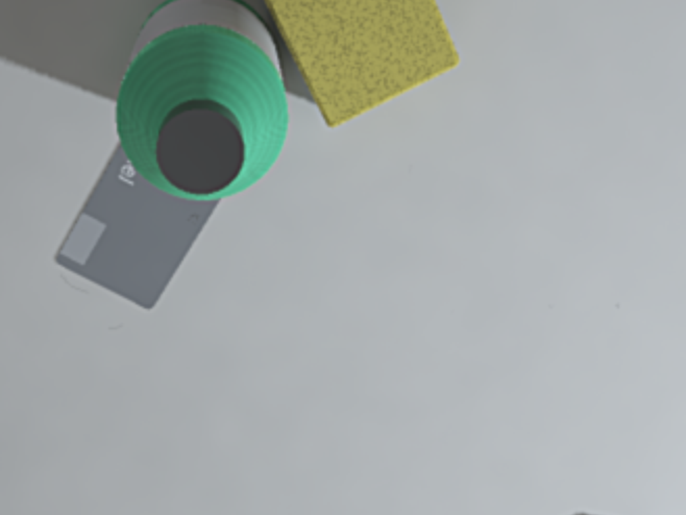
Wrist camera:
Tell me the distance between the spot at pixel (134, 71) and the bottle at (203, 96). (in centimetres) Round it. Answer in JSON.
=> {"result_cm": 3}
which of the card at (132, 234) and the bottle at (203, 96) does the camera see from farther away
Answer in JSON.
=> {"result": "card"}
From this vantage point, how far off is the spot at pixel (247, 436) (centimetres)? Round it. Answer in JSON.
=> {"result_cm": 54}
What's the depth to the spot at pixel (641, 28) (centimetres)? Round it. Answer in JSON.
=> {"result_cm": 47}
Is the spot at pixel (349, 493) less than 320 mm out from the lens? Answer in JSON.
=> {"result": false}
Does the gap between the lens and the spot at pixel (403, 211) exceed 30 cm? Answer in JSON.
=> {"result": true}
